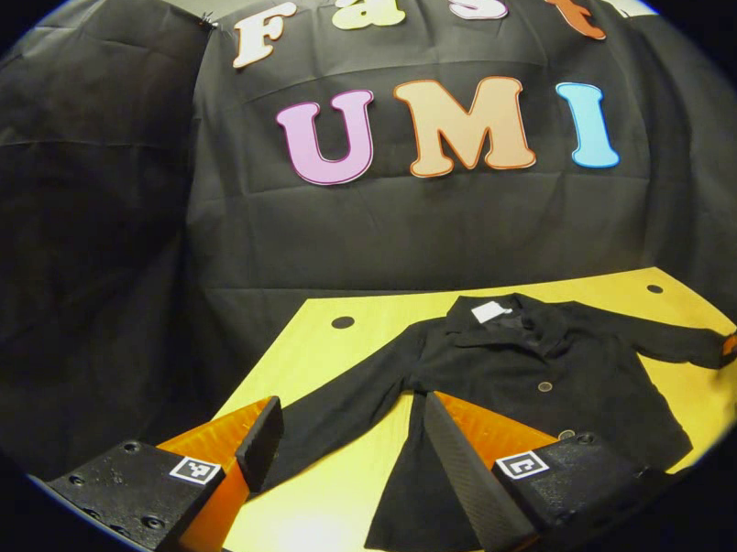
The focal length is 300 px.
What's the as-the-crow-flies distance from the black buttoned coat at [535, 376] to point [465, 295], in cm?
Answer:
That's roughly 35.9 centimeters.
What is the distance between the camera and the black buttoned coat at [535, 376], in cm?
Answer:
36.0 centimeters from the camera.
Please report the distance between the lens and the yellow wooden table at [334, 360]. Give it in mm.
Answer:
I'd estimate 504 millimeters.
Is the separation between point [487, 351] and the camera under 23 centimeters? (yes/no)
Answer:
no
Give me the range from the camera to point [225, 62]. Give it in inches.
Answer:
27.5 inches, roughly.
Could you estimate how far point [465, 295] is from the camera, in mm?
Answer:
Its depth is about 699 millimeters.
